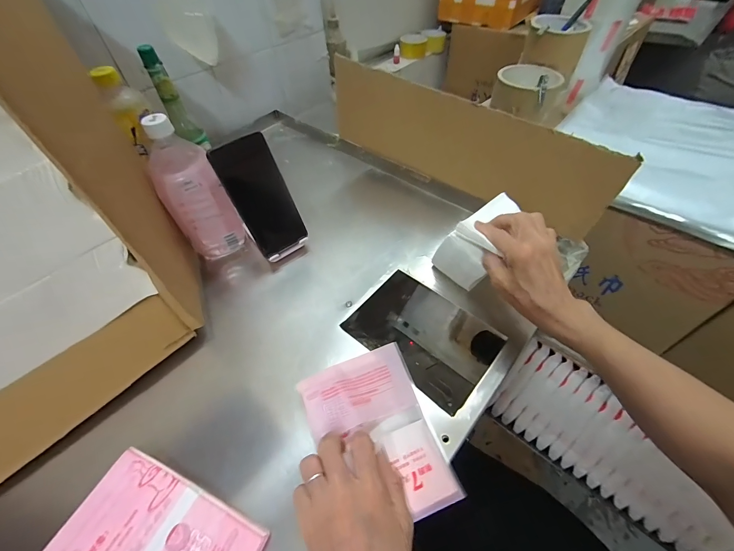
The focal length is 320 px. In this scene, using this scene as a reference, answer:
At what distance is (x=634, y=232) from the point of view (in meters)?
0.483

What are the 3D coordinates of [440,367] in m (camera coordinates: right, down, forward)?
(0.120, 0.150, 0.516)

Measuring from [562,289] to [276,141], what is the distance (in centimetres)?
63.8

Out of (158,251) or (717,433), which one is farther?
(158,251)

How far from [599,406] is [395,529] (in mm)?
291

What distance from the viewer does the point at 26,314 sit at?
1.275 ft

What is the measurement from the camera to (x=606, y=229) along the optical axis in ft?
1.672

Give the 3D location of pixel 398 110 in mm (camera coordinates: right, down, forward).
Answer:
(51, -271, 521)

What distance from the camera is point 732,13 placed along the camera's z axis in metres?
1.126

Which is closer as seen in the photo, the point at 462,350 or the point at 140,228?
the point at 140,228

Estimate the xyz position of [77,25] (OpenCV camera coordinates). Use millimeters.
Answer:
(-420, -363, 459)

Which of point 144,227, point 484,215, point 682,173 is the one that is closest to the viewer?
point 144,227

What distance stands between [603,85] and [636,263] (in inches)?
15.74

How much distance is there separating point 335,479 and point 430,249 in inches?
12.94

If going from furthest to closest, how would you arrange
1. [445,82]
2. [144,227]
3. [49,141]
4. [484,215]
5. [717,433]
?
[445,82], [484,215], [144,227], [717,433], [49,141]

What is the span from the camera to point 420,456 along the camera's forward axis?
0.303m

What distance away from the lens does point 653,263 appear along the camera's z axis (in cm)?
48.9

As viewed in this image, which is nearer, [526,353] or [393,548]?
[393,548]

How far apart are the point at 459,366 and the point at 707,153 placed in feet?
1.618

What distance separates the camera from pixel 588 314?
1.040ft

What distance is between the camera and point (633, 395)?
301 millimetres

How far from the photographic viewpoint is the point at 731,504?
0.265 m

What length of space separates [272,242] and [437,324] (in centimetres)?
30.8
